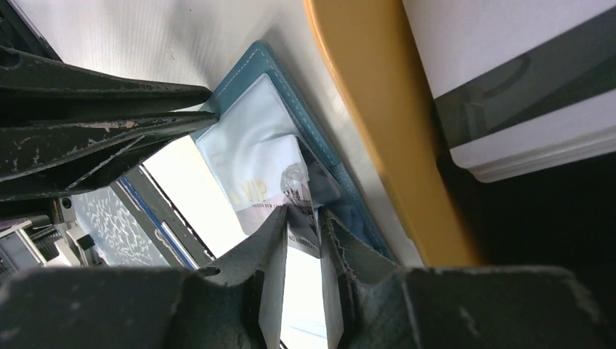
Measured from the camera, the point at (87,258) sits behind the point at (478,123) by 64 centimetres.
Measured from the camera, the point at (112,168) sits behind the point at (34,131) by 6 centimetres.
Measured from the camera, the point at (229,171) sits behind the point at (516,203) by 11 centimetres.
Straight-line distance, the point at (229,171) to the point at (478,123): 14 centimetres.
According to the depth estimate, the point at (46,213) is 16 centimetres from the camera.
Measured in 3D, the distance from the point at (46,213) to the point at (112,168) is 4 centimetres.
